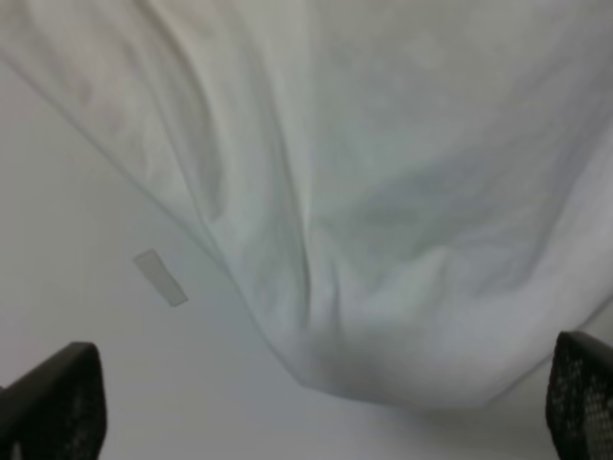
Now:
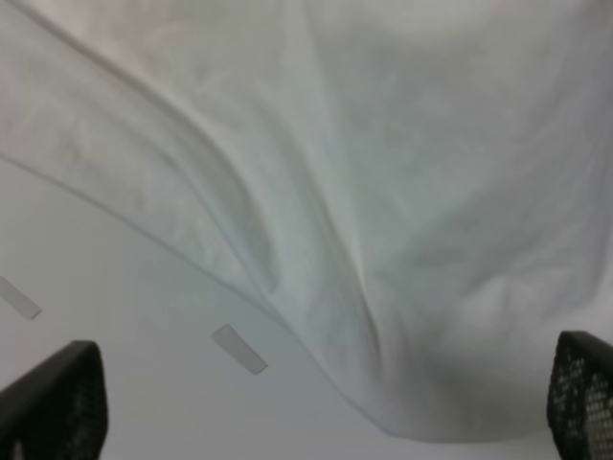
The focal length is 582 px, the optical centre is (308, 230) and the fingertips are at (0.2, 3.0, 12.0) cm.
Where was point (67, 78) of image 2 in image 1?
out of view
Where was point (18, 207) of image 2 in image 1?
out of view
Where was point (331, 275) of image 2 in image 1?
[277, 214]
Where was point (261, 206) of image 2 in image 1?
[218, 127]
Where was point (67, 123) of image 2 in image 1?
out of view
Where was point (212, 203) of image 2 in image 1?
[166, 113]
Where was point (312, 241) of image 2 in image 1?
[265, 175]
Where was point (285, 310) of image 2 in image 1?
[222, 242]
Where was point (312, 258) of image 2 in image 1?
[262, 192]
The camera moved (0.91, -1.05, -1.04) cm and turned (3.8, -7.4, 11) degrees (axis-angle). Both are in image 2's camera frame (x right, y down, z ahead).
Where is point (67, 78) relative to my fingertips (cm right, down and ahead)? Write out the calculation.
Same point in image 1: out of view, so can't triangulate
Estimated depth ≈ 24.4 cm
Right of the camera = (x - centre x) · depth / focal length = (67 - 308) · 24.4 / 582 = -10.1 cm
Down from the camera = (y - centre y) · depth / focal length = (78 - 230) · 24.4 / 582 = -6.4 cm
From the fingertips = (right, down, depth) - fingertips = (-10.1, -6.4, 24.4) - (0.2, 3.0, 12.0) = (-10.3, -9.4, 12.4) cm
Between the fingers? no
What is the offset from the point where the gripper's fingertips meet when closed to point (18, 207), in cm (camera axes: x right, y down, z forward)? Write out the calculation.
Same point in image 1: out of view, so can't triangulate
Estimated depth ≈ 28.0 cm
Right of the camera ≈ -13.8 cm
Down from the camera ≈ -1.1 cm
From the fingertips = (right, down, depth) - fingertips = (-13.8, -1.1, 28.0) - (0.2, 3.0, 12.0) = (-14.0, -4.1, 16.0) cm
Between the fingers? no
